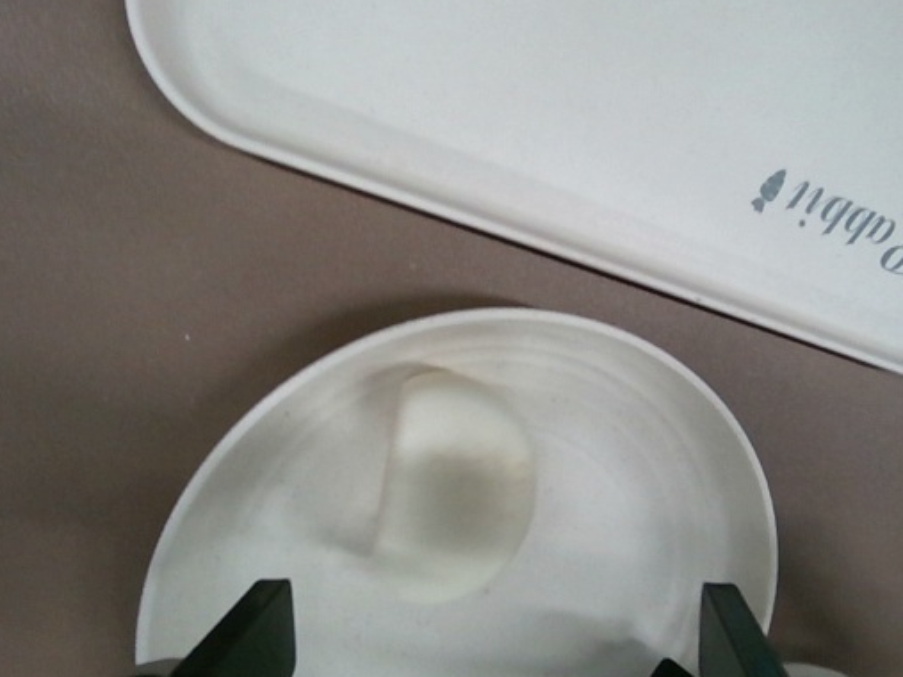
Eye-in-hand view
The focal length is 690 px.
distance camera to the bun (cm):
21.3
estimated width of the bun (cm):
4.8
